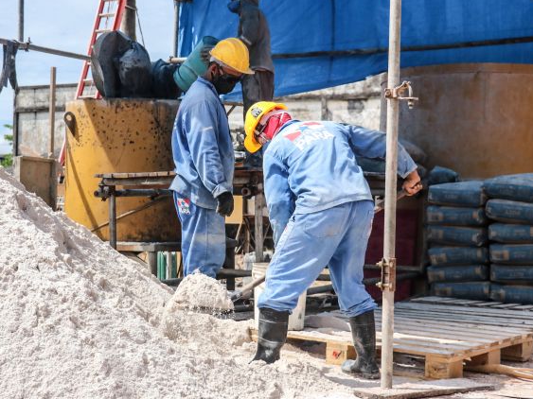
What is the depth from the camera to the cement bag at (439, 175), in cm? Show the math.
Opposite edges: (424, 179), (458, 174)
Real size parallel to the image plane: about 31.2 cm
Size in pixels = sqrt((458 - 424)^2 + (179 - 174)^2) = 34 px
Focal length: about 840 px
Distance from the camera = focal length * real size / size in pixels = 840 * 31.2 / 34 = 770.8 cm
